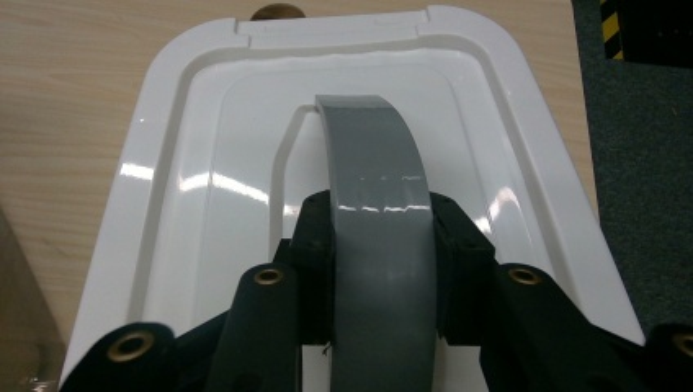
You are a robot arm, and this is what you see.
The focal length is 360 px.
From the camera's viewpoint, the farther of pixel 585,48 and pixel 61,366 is pixel 585,48.
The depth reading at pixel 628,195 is 866mm.
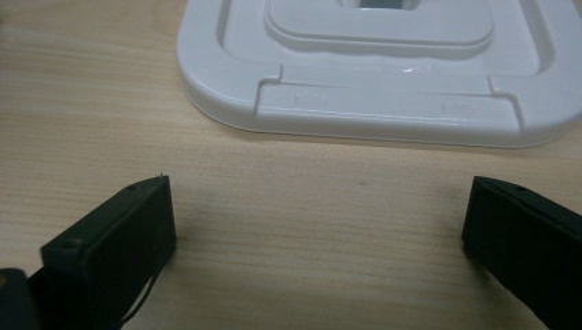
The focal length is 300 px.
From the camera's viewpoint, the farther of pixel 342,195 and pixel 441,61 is pixel 441,61.
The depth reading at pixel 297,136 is 113mm.
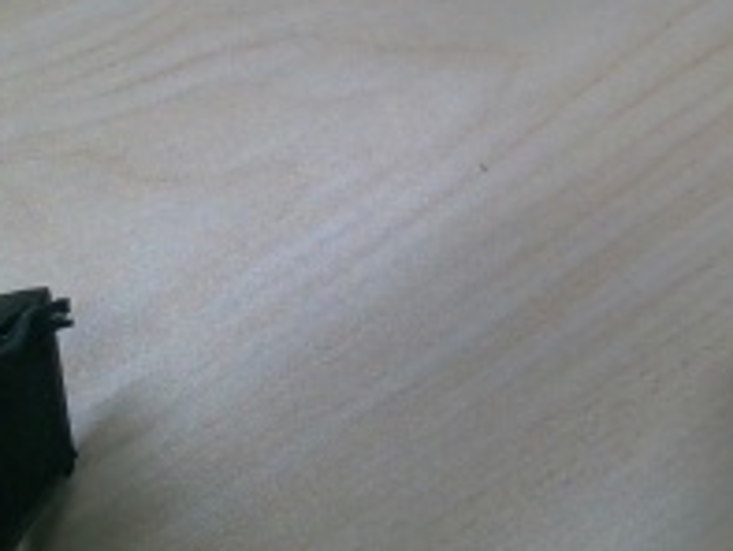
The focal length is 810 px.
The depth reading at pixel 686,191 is 114mm.
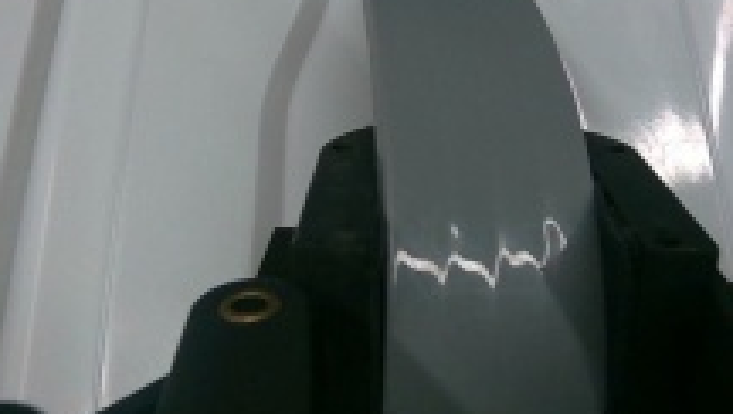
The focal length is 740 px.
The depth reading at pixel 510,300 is 75mm.
